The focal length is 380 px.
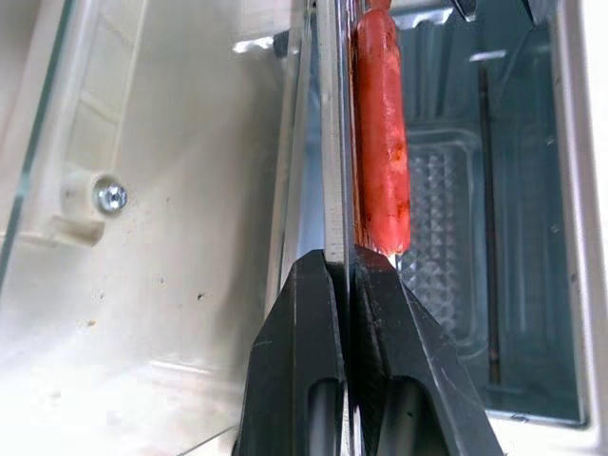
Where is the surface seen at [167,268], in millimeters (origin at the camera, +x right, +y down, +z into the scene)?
(-70, 22, 199)

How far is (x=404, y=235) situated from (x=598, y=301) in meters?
0.112

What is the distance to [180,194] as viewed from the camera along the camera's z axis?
0.213 m

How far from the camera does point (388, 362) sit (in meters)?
0.057

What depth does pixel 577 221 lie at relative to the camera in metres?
0.164

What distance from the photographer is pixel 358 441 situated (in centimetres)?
6.7

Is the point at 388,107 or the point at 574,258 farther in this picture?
the point at 574,258

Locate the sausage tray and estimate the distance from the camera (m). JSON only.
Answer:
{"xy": [332, 142], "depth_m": 0.083}

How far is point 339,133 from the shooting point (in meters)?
0.083

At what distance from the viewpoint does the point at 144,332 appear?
7.06 inches

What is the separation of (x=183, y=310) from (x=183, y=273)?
2.1 centimetres

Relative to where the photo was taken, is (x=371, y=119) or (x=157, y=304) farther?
(x=157, y=304)

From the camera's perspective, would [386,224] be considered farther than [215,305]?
No

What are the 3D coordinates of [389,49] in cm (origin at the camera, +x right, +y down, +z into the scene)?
(2.8, -5.5, 11.4)

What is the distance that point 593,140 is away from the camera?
0.162m

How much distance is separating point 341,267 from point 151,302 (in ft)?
0.455

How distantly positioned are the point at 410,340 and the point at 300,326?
18mm

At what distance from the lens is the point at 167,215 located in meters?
0.201
